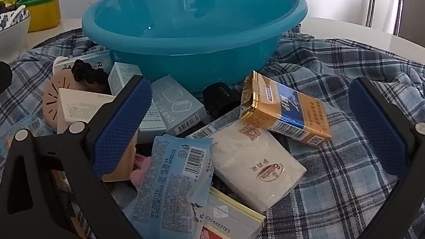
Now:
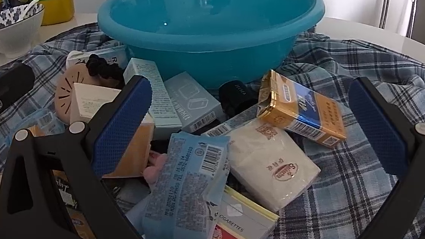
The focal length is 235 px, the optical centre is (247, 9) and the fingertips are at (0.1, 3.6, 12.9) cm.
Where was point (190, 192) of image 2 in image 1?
[174, 194]
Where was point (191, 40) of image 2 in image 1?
[173, 44]
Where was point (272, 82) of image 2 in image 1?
[254, 83]
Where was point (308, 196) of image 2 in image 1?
[295, 196]
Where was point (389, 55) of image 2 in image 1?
[375, 53]
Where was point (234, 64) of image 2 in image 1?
[217, 66]
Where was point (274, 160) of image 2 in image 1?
[258, 160]
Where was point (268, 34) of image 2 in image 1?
[251, 35]
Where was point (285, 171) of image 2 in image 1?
[270, 172]
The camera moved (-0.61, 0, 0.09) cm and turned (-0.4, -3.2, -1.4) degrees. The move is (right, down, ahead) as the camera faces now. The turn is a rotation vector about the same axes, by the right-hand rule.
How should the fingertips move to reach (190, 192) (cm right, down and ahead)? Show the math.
In image 1: (174, 194)
Lens distortion: too large to triangulate
Depth ~ 10.2 cm
Right of the camera ~ -3.3 cm
Down from the camera ~ 10.6 cm
From the fingertips = (right, down, depth) - fingertips = (-3.3, 10.6, 10.2) - (0.1, 3.6, 12.9) = (-3.4, 7.0, -2.7) cm
Between the fingers? no
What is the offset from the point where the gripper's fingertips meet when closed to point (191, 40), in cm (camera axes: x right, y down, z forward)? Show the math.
In image 1: (173, 44)
Lens distortion: small
With the camera's turn undone = (173, 44) rotated by (0.4, 3.2, 1.4) degrees = (186, 40)
Parallax in x = 186 - 191 = -5 px, too small to triangulate
Depth ~ 20.7 cm
Right of the camera ~ -5.1 cm
Down from the camera ~ 2.8 cm
From the fingertips = (right, down, depth) - fingertips = (-5.1, 2.8, 20.7) - (0.1, 3.6, 12.9) = (-5.2, -0.8, 7.8) cm
Between the fingers? no
